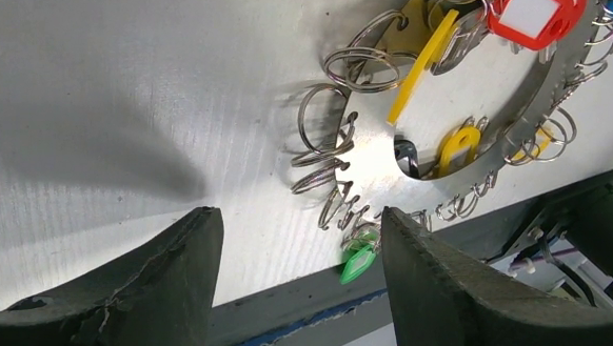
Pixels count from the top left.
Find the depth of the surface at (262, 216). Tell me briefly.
The camera is 187 mm from the surface at (262, 216).
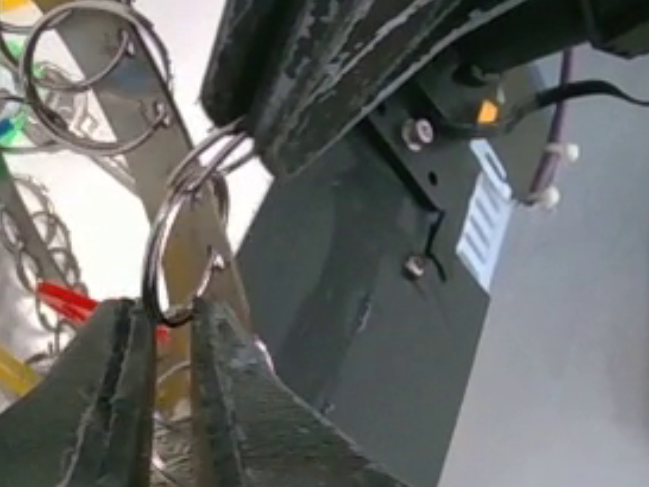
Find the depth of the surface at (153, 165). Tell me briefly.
The camera is 141 mm from the surface at (153, 165).
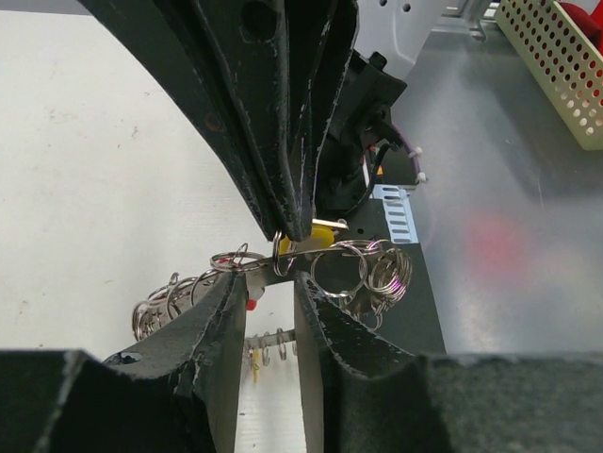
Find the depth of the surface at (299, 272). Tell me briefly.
The camera is 151 mm from the surface at (299, 272).
